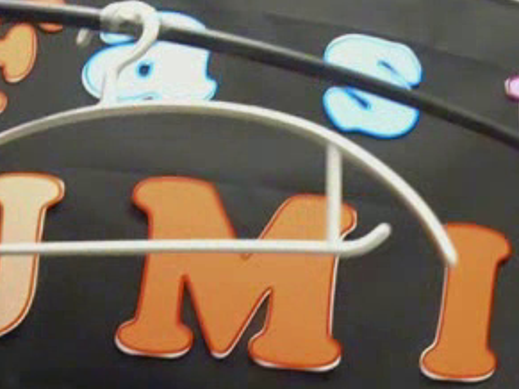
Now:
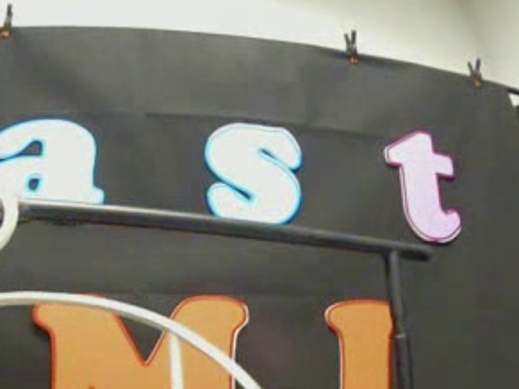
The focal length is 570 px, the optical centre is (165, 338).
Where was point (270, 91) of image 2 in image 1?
[392, 10]
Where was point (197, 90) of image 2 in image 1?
[317, 0]
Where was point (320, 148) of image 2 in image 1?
[440, 70]
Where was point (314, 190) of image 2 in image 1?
[435, 109]
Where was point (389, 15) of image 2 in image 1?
out of view
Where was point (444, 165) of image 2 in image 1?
out of view
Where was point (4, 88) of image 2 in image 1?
out of view
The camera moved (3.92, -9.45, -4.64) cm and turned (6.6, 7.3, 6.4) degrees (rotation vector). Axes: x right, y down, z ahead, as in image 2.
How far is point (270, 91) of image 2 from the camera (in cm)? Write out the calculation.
In image 1: (392, 10)
Lens distortion: too large to triangulate
Depth ≈ 109.9 cm
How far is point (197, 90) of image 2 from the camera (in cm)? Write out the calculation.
In image 1: (317, 0)
Lens distortion: too large to triangulate
Depth ≈ 107.3 cm
